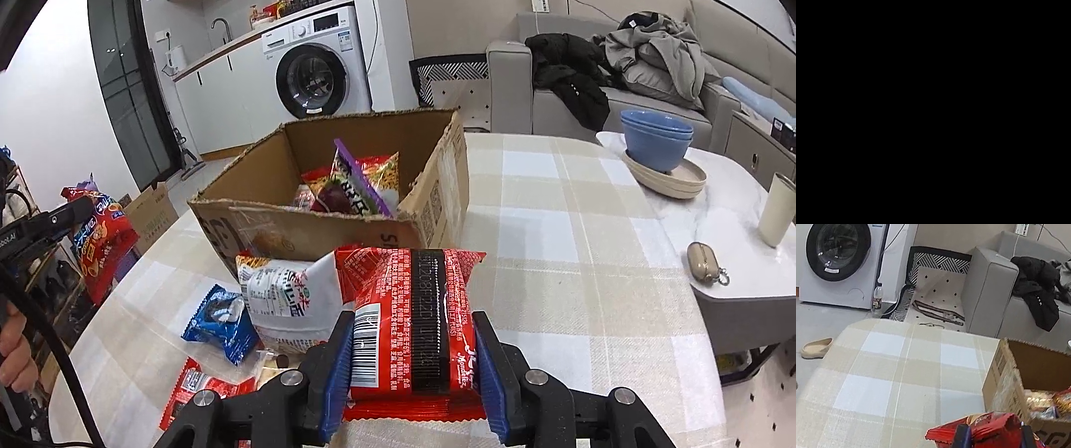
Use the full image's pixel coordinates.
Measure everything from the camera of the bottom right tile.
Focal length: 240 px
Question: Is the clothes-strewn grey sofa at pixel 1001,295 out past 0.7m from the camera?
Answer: yes

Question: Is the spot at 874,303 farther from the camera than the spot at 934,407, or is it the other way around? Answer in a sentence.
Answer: The spot at 874,303 is further away.

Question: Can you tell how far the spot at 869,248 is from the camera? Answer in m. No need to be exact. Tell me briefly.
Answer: Maybe 1.8m.

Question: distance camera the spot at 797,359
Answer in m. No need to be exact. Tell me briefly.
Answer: Depth: 1.3m.

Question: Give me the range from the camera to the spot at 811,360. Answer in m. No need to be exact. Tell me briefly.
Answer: 1.3m from the camera.

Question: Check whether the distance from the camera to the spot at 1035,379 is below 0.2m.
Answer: no

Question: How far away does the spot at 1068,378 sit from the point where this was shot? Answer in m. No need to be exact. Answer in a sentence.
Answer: The depth is 0.4m.

